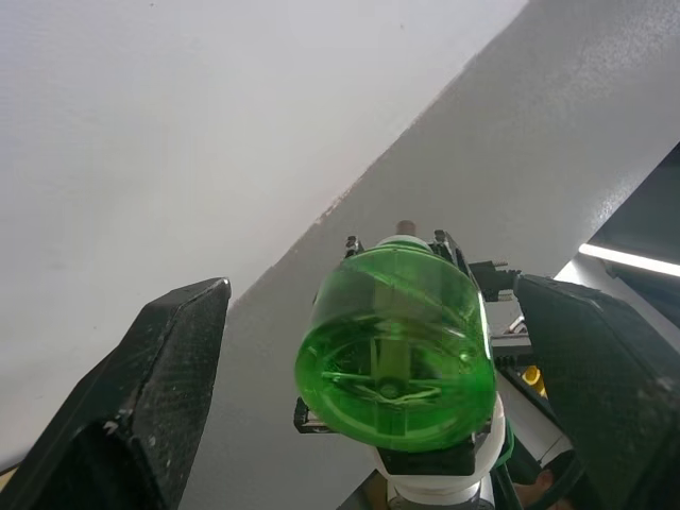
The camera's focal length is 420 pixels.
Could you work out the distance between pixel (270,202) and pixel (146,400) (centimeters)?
Around 41.0 cm.
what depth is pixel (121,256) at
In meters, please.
Around 0.301 m.
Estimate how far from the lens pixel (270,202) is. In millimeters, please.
Around 462 mm.
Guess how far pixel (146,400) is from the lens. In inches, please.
Around 2.4 in.
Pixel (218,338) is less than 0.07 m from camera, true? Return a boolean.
False
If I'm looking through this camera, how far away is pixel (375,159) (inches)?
Around 24.0 in.
